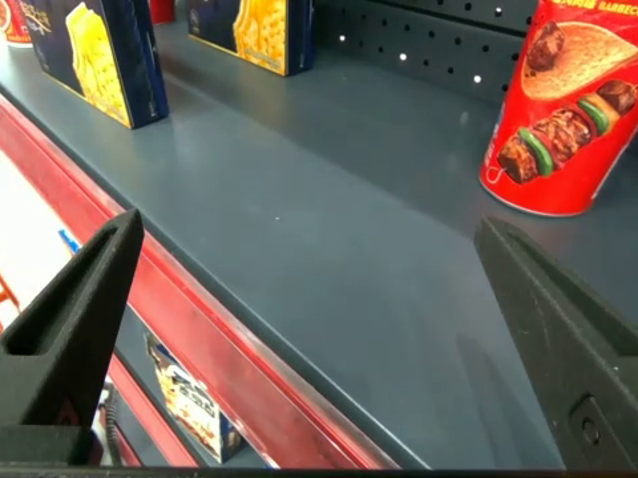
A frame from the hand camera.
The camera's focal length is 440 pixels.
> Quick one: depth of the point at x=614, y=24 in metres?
Roughly 0.193 metres.
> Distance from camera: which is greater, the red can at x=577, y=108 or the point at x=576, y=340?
The red can at x=577, y=108 is farther.
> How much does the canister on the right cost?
Can't tell from the photo.
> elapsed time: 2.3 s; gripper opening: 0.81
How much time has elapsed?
The elapsed time is 2.3 s.
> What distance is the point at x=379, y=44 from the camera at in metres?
The camera is 0.416 metres from the point at x=379, y=44.
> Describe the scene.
A gripper's two dark fingers reach over a grey shelf with a red front edge. A red canister with pictures of skewered food stands on the right, and dark blue and yellow boxes stand toward the back left. Another box is visible on a lower shelf.
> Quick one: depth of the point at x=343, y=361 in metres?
That's 0.175 metres.
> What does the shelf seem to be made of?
Painted metal, it seems.
